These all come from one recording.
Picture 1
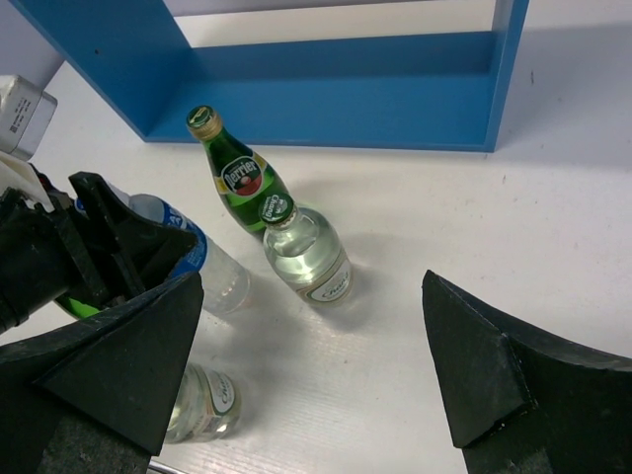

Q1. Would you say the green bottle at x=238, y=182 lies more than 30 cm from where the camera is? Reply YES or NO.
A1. YES.

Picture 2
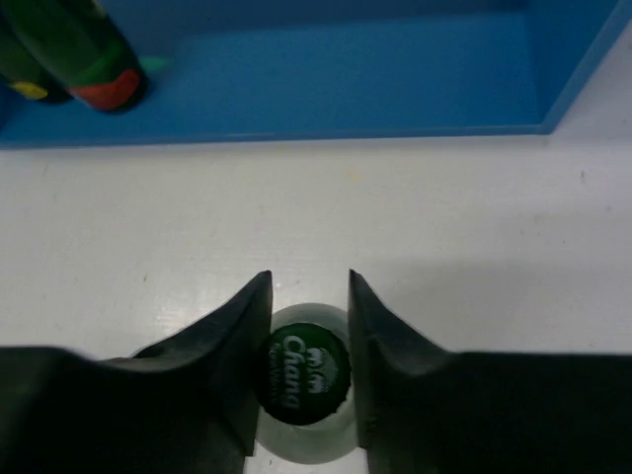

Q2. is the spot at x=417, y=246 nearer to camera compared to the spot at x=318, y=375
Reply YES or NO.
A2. NO.

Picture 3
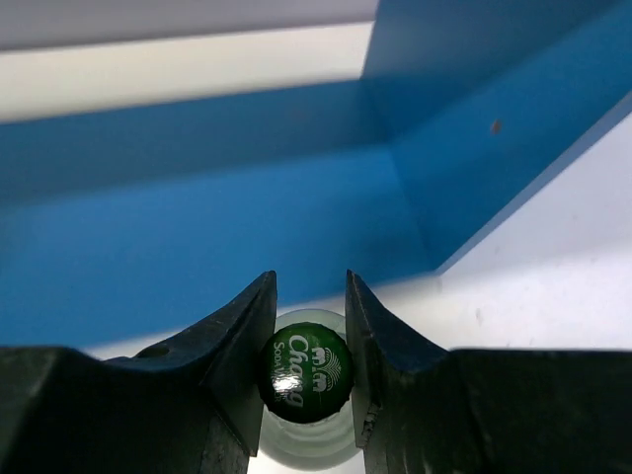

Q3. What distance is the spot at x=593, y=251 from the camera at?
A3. The depth is 32.9 cm.

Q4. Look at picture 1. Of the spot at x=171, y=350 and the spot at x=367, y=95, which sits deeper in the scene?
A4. It would be the spot at x=367, y=95.

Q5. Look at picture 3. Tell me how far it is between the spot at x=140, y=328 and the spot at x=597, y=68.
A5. ~27.9 cm

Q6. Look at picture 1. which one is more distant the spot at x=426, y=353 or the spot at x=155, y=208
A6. That's the spot at x=426, y=353.

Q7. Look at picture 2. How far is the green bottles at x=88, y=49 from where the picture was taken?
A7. Close to 28.7 cm.

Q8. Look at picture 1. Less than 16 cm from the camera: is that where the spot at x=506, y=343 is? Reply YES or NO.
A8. YES.

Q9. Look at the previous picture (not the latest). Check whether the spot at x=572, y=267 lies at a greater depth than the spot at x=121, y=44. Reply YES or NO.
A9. NO.

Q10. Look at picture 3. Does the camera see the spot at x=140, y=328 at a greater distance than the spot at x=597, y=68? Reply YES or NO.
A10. YES.

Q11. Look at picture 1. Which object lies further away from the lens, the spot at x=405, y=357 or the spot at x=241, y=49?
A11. Farther: the spot at x=241, y=49

